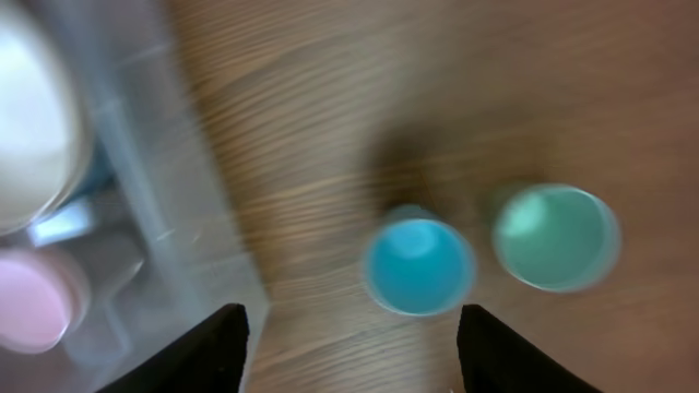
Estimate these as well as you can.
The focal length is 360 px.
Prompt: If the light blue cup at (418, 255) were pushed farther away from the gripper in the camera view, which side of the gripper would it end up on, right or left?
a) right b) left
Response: a

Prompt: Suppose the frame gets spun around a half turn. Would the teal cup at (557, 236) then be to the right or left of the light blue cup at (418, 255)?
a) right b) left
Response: b

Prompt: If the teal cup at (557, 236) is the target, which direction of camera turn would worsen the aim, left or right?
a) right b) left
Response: b

